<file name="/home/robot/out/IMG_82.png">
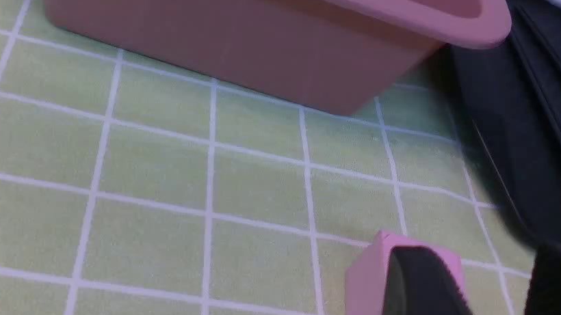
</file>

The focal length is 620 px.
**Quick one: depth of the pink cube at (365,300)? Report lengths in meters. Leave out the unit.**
0.245

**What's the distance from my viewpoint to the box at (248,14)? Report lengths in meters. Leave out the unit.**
0.268

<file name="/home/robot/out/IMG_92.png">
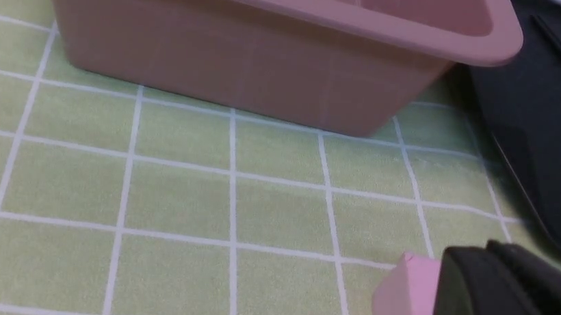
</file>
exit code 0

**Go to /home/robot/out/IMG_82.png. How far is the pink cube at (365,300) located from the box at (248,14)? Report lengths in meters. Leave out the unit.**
0.130

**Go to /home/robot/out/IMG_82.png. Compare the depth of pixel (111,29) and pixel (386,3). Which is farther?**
pixel (111,29)

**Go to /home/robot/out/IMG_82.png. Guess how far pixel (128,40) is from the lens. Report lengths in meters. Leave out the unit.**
0.296

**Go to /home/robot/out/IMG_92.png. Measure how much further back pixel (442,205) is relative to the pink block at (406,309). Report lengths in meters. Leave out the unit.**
0.087

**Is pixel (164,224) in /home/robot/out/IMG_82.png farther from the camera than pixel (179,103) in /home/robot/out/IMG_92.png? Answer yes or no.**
no

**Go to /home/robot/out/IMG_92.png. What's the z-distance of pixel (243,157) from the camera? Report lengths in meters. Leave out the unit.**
0.303

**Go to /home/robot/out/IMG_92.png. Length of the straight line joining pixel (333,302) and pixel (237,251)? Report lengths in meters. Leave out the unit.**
0.046

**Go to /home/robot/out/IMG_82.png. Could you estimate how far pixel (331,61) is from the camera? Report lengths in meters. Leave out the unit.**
0.290

